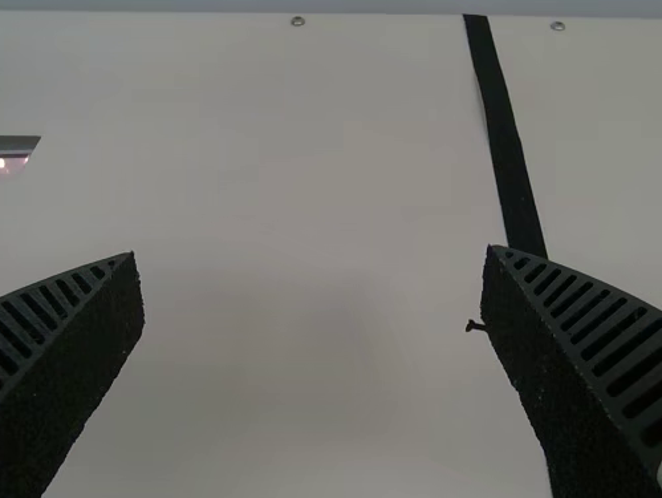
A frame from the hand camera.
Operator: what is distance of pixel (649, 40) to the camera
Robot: 49.2 cm
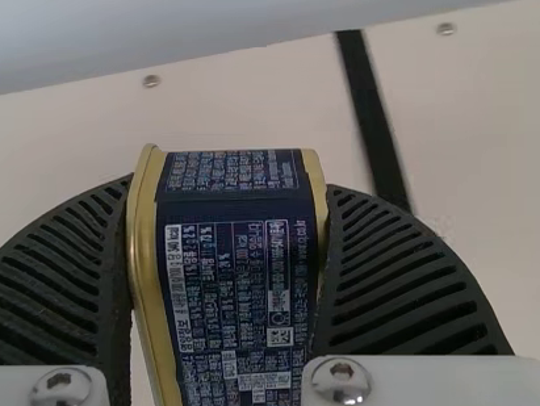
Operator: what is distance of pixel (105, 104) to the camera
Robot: 44.2 cm
